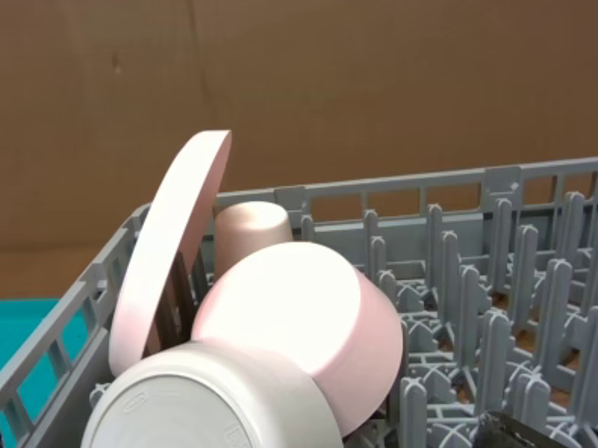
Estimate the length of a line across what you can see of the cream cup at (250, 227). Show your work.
Actual span ~ 6.0 cm
Opposite edges: (215, 246), (285, 210)
Span in pixels = sqrt((285 - 215)**2 + (246 - 210)**2) = 79 px
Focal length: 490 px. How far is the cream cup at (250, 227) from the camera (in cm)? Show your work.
Depth = focal length * actual span / span in pixels = 490 * 6.0 / 79 = 37.2 cm
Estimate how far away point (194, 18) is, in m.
0.532
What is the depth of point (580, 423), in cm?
28.1
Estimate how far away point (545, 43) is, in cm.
48.6
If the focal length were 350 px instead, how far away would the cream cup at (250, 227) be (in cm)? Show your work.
Depth = focal length * actual span / span in pixels = 350 * 6.0 / 79 = 26.6 cm
